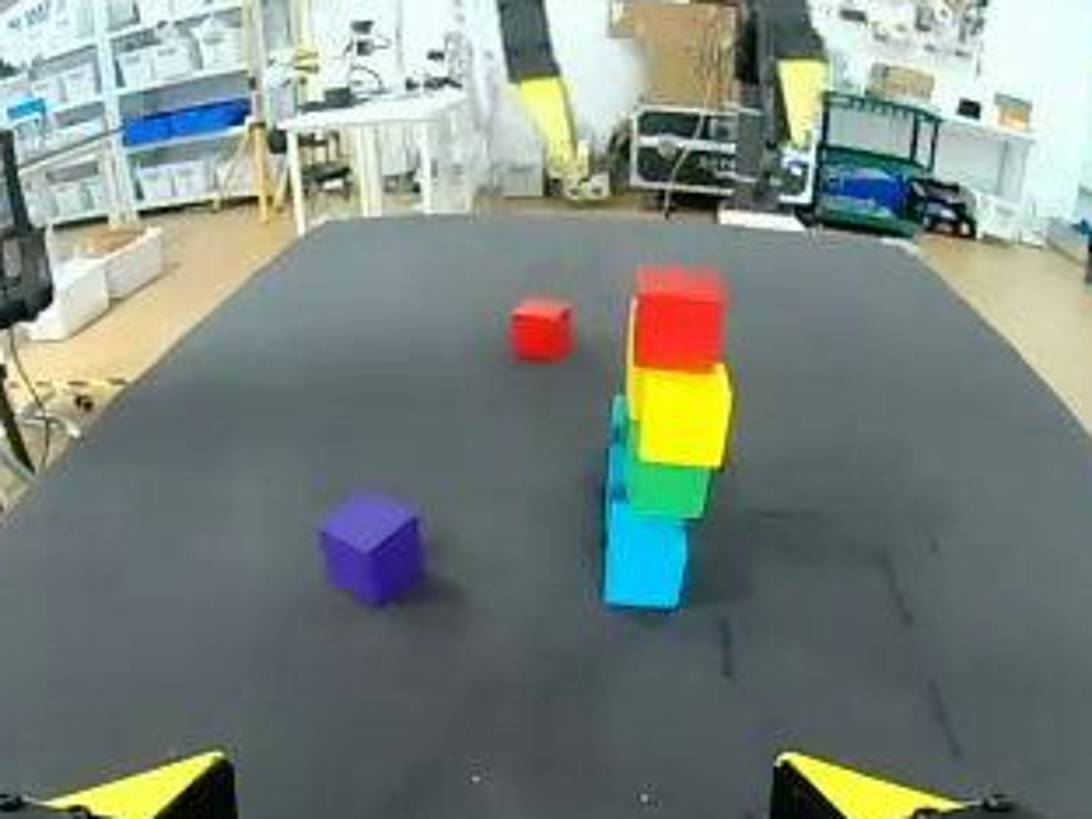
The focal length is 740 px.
- How wide is the yellow cube at (691, 407), so I know how far to open the claw?
- 1.3 inches.
- How wide is the small purple cube at (372, 540), so I know how far to open the claw?
- 1.6 inches.
- Guess how far the green cube at (659, 488) is from the lens.
- 10.7 inches.
